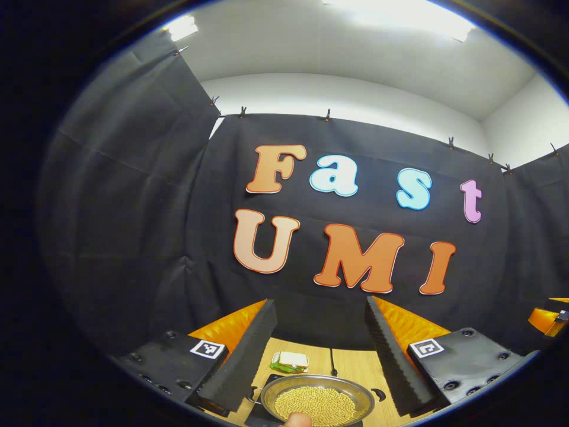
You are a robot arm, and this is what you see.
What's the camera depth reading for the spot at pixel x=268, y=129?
101.3 centimetres

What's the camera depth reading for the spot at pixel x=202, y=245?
91.4 centimetres

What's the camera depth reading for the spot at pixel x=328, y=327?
72.9 centimetres

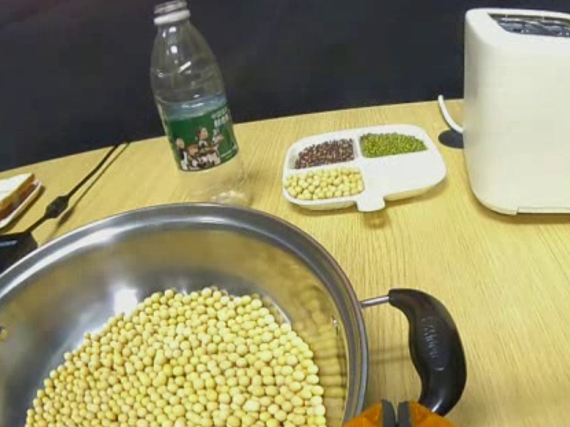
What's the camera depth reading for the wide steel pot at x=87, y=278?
27.8 centimetres

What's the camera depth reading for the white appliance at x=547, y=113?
23.8 centimetres

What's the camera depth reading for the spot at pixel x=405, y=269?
27.9 centimetres

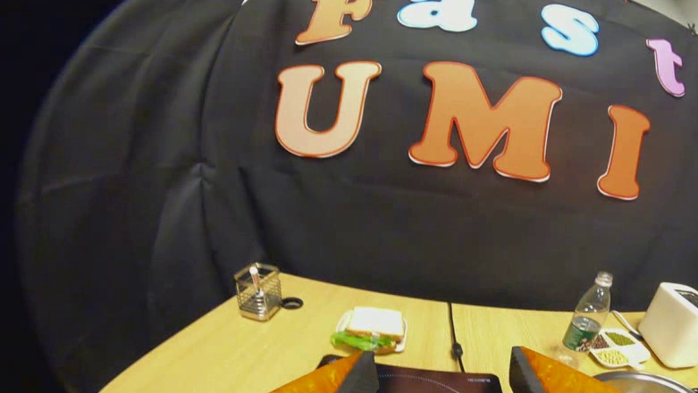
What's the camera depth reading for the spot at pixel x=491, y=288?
70.1 centimetres

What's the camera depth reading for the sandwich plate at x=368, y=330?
48.5 centimetres

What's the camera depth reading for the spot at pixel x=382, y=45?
70.9 centimetres

